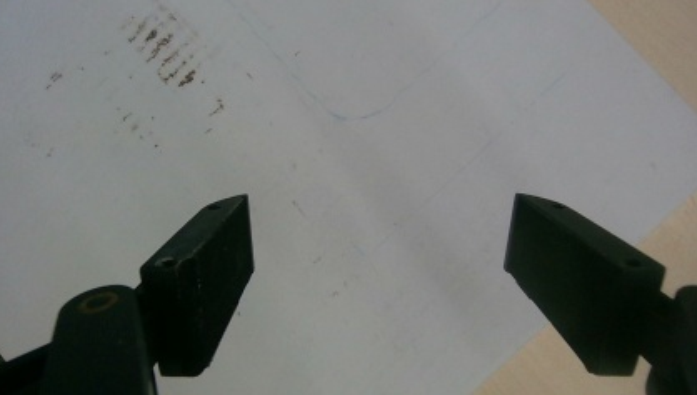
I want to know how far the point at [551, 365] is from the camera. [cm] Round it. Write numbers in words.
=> Twenty-five centimetres.
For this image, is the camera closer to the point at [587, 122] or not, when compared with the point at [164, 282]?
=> No.
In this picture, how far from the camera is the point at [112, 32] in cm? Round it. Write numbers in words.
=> Twenty-eight centimetres.
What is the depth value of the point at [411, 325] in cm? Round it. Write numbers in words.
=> Twenty-six centimetres.
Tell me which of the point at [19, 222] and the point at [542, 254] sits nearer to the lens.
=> The point at [542, 254].
